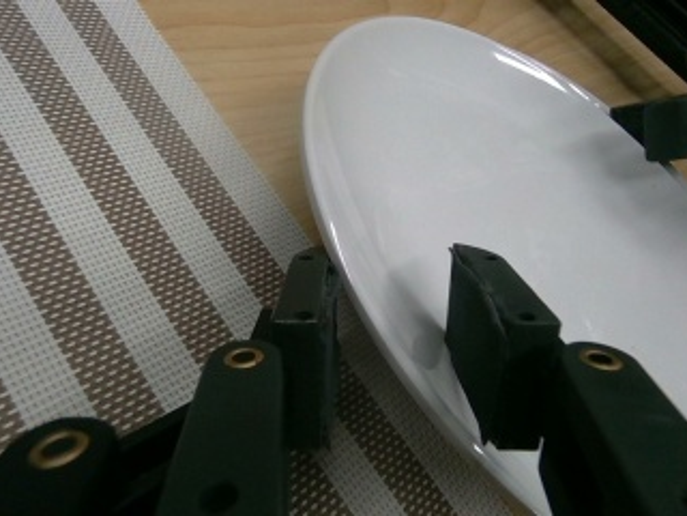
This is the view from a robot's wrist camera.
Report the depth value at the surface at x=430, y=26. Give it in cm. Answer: about 18.8 centimeters
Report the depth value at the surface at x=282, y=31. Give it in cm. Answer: about 19.5 centimeters
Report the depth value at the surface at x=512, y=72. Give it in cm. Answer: about 20.8 centimeters
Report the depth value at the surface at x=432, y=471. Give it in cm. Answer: about 12.3 centimeters
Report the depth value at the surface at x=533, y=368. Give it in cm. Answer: about 7.3 centimeters
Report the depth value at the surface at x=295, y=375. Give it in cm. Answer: about 7.3 centimeters
